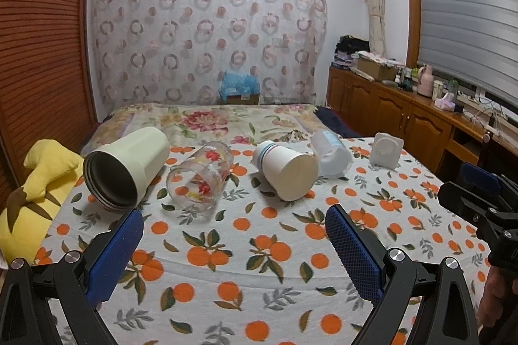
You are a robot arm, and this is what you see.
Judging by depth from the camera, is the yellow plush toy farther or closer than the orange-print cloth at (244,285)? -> Farther.
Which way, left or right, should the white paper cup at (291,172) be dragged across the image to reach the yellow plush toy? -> Left.
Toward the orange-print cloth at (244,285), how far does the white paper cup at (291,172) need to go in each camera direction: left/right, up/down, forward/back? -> 63 millimetres to the left, then 101 millimetres down, then 93 millimetres back.
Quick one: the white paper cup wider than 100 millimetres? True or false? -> False.
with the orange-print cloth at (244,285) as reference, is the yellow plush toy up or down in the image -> Up.
